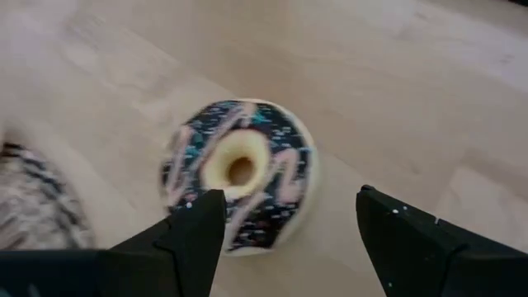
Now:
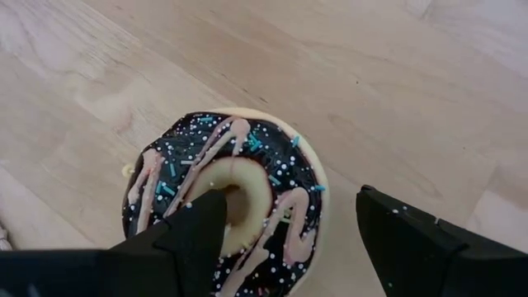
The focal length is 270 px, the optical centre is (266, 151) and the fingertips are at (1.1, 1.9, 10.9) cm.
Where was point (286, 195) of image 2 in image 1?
[281, 153]
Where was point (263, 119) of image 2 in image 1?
[266, 103]
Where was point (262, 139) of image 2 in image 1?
[265, 116]
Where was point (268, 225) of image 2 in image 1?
[266, 175]
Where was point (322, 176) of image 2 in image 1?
[311, 142]
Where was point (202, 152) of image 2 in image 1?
[221, 125]
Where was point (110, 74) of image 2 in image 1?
[158, 86]
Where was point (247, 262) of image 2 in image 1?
[250, 202]
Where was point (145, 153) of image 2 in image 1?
[180, 127]
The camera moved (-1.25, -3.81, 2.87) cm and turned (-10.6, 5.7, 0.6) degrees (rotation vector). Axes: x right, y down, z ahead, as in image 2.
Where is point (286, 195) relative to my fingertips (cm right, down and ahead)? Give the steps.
Same point in image 1: (281, 153)
Lens distortion: small
With the camera's turn undone = (281, 153) rotated by (10.6, -5.7, -0.6) degrees = (254, 102)
Parallax in y = 102 - 195 = -93 px
Pixels from centre = 102 - 151 = -49 px
Depth = (focal length · move down - pixels from centre · move ahead) / parallax = (270 · (-3.81) - (-49) · 2.87) / (-93) = (-1028.7 - (-140.63)) / (-93) = -888.07 / (-93) = 9.5 cm
Right of the camera = (x - centre x) · depth / focal length = (286 - 266) · 9.5 / 270 = 0.7 cm
Down from the camera = (y - centre y) · depth / focal length = (195 - 151) · 9.5 / 270 = 1.5 cm
Offset = (right, down, depth) - fingertips = (0.7, 1.5, 9.5) - (1.1, 1.9, 10.9) = (-0.4, -0.4, -1.4) cm
Between the fingers? yes
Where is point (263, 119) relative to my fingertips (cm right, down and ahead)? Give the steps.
Same point in image 1: (266, 103)
Lens distortion: small
With the camera's turn undone = (266, 103) rotated by (10.6, -5.7, -0.6) degrees = (237, 49)
Parallax in y = 49 - 119 = -70 px
Pixels from centre = 49 - 151 = -102 px
Depth = (focal length · move down - pixels from centre · move ahead) / parallax = (270 · (-3.81) - (-102) · 2.87) / (-70) = (-1028.7 - (-292.74)) / (-70) = -735.96 / (-70) = 10.5 cm
Right of the camera = (x - centre x) · depth / focal length = (263 - 266) · 10.5 / 270 = -0.1 cm
Down from the camera = (y - centre y) · depth / focal length = (119 - 151) · 10.5 / 270 = -1.2 cm
Offset = (right, down, depth) - fingertips = (-0.1, -1.2, 10.5) - (1.1, 1.9, 10.9) = (-1.2, -3.1, -0.4) cm
Between the fingers? no
